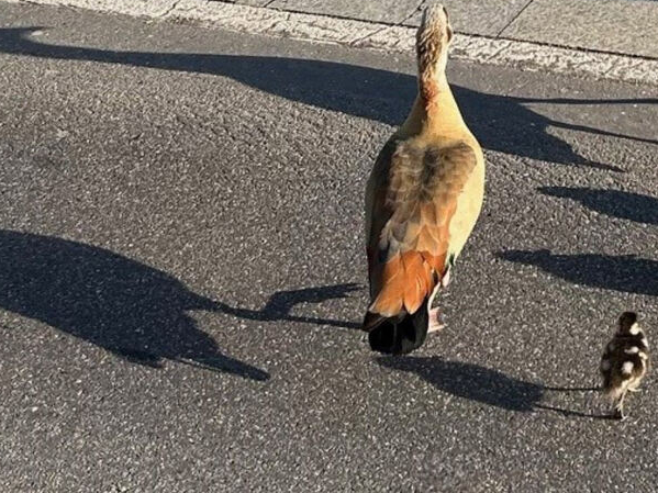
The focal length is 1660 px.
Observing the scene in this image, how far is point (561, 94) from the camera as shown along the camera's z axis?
857cm

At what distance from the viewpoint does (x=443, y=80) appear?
665cm

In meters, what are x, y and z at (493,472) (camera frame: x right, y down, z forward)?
(0.57, 0.78, 5.72)

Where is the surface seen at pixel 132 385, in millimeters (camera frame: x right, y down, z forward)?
(-744, 528, 6277)

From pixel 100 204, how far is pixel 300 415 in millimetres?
2013

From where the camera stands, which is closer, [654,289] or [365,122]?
[654,289]

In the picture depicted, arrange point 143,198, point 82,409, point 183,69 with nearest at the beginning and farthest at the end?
point 82,409 < point 143,198 < point 183,69

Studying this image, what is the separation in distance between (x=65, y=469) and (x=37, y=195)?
2221mm

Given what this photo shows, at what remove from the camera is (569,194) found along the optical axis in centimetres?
757

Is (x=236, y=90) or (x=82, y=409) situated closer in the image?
(x=82, y=409)

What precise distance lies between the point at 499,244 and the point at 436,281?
4.08 feet

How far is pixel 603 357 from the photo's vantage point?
5980mm

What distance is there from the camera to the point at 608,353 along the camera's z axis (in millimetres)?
5933

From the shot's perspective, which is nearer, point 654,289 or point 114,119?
point 654,289

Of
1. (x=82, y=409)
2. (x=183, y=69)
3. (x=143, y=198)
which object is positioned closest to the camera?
(x=82, y=409)

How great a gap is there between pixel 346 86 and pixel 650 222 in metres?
2.10

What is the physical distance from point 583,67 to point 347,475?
12.4 ft

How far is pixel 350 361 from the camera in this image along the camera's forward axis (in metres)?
6.37

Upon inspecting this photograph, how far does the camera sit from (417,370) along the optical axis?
6.30 m

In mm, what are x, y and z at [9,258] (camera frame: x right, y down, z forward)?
(-1392, 53, 7220)

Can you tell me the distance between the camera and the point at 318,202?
7.59 metres

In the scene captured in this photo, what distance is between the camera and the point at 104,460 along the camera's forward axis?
5.86 metres

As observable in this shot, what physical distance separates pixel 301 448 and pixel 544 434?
87 cm
